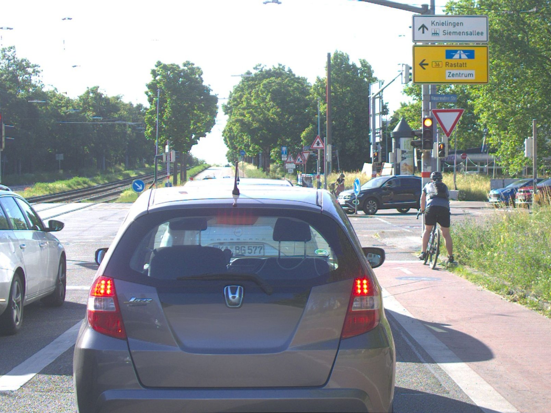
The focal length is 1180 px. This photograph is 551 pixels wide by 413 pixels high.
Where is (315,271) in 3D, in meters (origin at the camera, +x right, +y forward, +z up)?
(0.25, 7.22, -0.40)

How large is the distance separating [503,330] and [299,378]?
7271 millimetres

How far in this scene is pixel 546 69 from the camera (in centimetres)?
7436

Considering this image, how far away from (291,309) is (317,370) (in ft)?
1.05

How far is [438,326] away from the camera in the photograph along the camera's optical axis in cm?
1283

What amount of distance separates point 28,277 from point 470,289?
7.33 meters

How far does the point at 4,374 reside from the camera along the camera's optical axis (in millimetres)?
9558

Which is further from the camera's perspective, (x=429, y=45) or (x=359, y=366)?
(x=429, y=45)

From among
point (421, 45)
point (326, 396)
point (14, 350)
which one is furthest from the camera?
point (421, 45)

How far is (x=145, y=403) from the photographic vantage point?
571 cm

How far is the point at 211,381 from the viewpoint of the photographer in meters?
5.74

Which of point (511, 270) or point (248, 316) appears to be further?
point (511, 270)

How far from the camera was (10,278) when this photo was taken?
11378 mm

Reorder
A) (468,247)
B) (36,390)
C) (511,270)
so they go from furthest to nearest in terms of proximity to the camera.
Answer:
(468,247), (511,270), (36,390)

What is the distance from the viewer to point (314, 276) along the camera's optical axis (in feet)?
23.7

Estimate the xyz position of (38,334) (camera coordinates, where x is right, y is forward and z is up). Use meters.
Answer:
(-2.41, 12.06, -1.29)

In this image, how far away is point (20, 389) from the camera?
862cm

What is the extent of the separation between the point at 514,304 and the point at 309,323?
9801mm

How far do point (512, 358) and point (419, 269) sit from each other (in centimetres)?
994

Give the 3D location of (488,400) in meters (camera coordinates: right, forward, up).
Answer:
(1.53, 8.44, -1.38)

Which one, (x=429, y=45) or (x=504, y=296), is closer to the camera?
(x=504, y=296)

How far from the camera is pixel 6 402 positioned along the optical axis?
8261mm

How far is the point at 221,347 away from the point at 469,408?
3.06 meters
